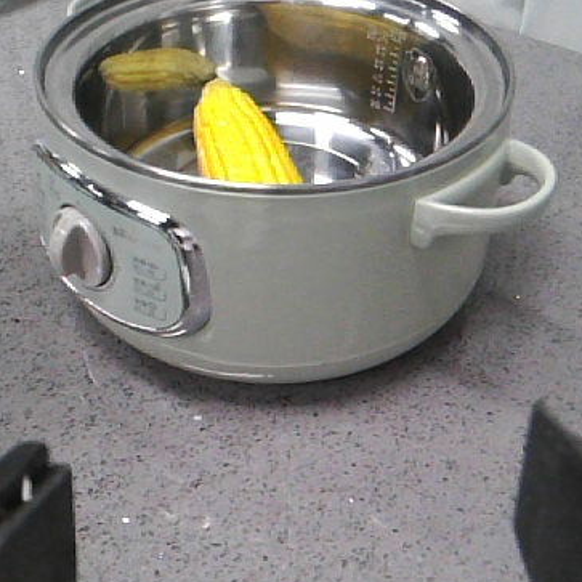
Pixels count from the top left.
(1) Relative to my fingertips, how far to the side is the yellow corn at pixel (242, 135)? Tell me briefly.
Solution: About 2.3 cm to the left.
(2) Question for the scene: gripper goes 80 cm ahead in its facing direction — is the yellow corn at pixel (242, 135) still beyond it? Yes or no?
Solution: no
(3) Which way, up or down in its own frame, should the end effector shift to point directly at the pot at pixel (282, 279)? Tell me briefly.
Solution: Move down.
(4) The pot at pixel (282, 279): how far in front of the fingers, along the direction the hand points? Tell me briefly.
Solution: 22.0 cm from the fingertips.
